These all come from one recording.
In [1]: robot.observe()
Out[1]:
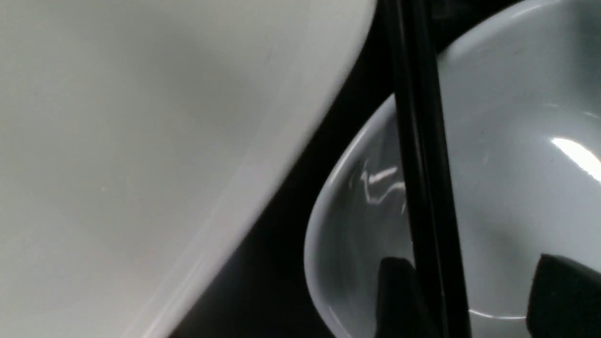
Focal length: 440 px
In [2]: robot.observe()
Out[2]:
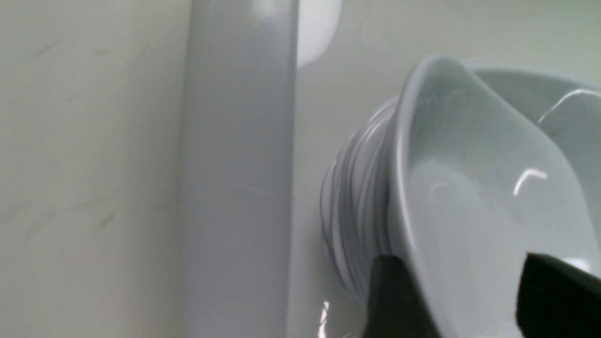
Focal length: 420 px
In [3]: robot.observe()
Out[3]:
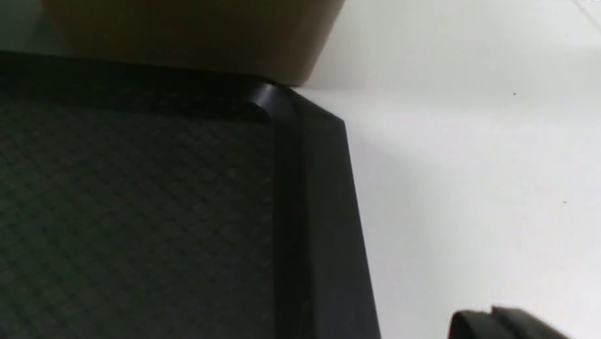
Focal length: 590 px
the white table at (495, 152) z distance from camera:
15 inches
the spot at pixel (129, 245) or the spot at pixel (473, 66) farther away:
the spot at pixel (473, 66)
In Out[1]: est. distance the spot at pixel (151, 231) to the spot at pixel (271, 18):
3 inches
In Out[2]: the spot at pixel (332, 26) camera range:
11 inches
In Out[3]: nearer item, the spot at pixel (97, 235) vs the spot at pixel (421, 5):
the spot at pixel (97, 235)
